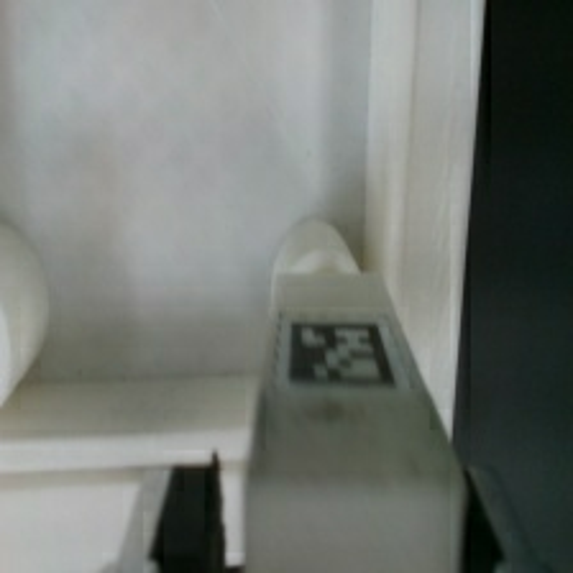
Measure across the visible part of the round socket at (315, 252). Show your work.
Real size ~ 2.7 cm
Edge pixels: (273, 267), (343, 243)
Size in pixels = sqrt((343 - 273)**2 + (267 - 243)**2) = 74 px
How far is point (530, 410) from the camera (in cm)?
17.9
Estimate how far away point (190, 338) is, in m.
0.159
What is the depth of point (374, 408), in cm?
7.8
